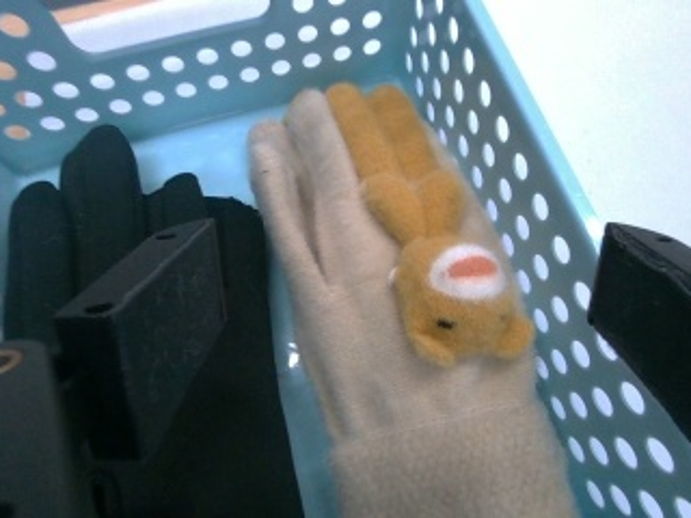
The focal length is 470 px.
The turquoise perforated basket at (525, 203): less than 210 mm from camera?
Yes.
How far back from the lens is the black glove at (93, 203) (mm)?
Close to 194 mm.
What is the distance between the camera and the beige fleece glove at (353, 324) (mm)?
Approximately 158 mm.
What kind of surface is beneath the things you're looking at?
They're lying on the smooth blue bottom of a plastic container with holes in its sides.
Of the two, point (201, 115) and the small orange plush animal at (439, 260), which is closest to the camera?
The small orange plush animal at (439, 260), by the look of it.
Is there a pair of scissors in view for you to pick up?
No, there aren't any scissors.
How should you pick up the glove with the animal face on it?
Grip the soft fabric gently near the cuff so you don't tug on the decoration.
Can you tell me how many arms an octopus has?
Eight arms
